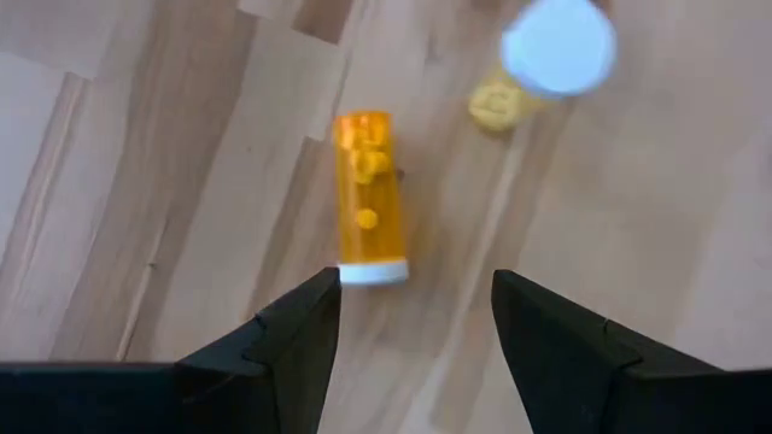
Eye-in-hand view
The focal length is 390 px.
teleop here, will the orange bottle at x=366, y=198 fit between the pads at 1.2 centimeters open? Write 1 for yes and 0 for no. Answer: 0
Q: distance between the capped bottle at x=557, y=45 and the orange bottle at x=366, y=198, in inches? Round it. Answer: It's about 3 inches.
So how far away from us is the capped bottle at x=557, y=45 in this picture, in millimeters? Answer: Around 99 millimeters.
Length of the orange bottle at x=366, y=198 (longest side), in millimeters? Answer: 62 millimeters end to end.
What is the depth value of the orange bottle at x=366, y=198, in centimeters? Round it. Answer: Looks like 14 centimeters.
